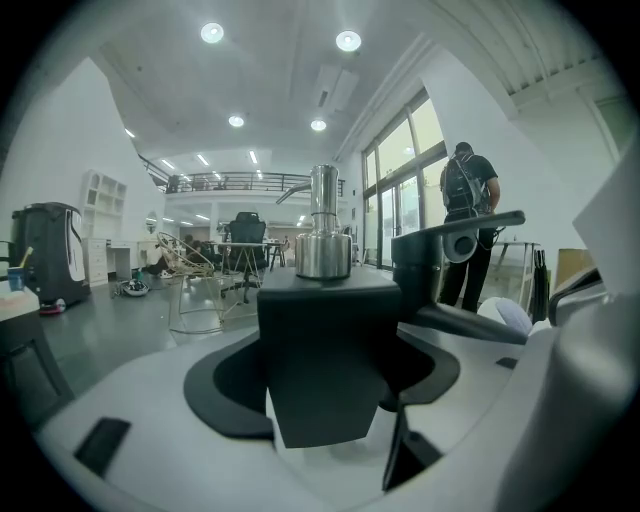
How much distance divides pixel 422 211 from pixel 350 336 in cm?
364.3

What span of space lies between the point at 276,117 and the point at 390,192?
4.718 metres

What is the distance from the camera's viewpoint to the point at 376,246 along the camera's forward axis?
463.2 cm

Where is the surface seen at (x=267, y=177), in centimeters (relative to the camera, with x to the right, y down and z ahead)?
(-222.2, -308.3, 556.8)

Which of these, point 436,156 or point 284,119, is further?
point 284,119

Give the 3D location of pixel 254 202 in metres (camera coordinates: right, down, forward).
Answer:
(-2.522, -1.895, 5.200)

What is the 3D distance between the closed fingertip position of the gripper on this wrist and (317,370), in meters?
0.040

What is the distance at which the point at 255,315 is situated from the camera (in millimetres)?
1261

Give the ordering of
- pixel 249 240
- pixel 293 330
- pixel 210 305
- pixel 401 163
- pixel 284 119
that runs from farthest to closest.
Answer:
pixel 284 119
pixel 401 163
pixel 249 240
pixel 210 305
pixel 293 330

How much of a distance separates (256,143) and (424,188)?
6.282 metres

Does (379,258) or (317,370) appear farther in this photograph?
(379,258)

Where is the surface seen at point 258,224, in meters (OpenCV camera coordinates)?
(-0.910, -0.411, 2.043)

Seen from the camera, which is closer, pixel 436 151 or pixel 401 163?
pixel 436 151

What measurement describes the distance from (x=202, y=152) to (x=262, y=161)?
2853mm

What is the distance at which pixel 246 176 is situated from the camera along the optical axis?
5465 mm

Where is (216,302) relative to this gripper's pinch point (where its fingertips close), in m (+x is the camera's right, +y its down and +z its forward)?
(-1.202, 0.504, 1.351)

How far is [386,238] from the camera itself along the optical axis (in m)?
4.170

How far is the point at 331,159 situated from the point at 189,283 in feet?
21.991

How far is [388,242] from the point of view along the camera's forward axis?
406.8cm

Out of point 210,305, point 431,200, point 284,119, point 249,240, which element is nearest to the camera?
point 210,305

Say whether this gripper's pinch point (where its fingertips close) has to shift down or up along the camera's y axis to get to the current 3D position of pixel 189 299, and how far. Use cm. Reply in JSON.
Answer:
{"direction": "down", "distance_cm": 50.3}

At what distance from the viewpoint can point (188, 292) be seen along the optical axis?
165.2cm

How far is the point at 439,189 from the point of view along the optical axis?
2.447 m

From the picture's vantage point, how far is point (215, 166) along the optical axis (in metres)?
5.504

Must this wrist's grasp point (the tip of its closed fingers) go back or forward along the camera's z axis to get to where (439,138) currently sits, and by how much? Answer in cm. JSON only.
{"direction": "forward", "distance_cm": 207.4}

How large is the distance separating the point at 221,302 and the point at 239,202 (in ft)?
15.784

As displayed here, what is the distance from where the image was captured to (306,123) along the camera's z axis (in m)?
4.471
